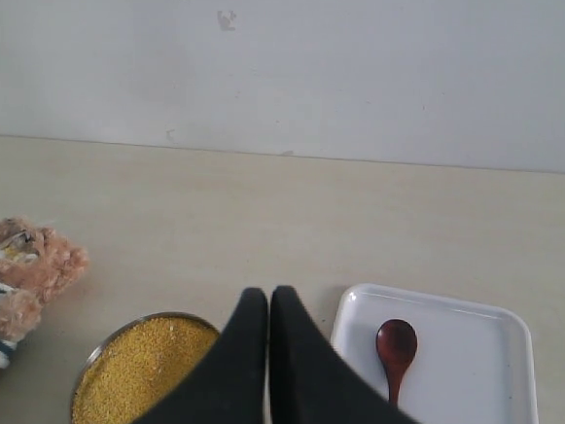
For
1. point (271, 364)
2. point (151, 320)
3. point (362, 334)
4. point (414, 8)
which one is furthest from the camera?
point (414, 8)

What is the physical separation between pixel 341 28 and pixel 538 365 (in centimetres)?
45.5

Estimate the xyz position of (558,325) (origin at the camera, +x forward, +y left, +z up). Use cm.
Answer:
(52.9, -29.5, -12.1)

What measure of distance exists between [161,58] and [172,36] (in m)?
0.05

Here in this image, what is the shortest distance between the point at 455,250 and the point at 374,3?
32.9 cm

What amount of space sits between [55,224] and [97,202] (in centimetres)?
6.8

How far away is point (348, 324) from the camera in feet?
1.81

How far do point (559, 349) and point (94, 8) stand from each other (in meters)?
0.74

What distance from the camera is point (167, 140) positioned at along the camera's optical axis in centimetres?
85.2

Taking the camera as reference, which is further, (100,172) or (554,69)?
(100,172)

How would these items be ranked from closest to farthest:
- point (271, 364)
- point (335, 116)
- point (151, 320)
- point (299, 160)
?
point (271, 364) < point (151, 320) < point (335, 116) < point (299, 160)

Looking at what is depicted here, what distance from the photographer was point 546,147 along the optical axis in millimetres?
682

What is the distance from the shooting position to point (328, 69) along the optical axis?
67.9 centimetres

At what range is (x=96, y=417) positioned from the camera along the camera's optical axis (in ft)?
1.42

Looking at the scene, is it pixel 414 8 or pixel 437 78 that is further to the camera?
pixel 437 78

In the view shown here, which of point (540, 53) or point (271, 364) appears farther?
point (540, 53)

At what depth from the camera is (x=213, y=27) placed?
0.68 meters

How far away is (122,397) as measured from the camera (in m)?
0.45

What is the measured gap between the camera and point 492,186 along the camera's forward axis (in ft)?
2.30

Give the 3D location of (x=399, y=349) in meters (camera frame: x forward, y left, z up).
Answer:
(0.508, -0.121, -0.142)

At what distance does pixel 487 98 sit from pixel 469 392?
381 millimetres

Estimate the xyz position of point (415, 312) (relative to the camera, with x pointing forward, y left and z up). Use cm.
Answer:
(55.5, -15.1, -11.4)

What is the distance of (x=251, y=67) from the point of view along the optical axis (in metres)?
0.71
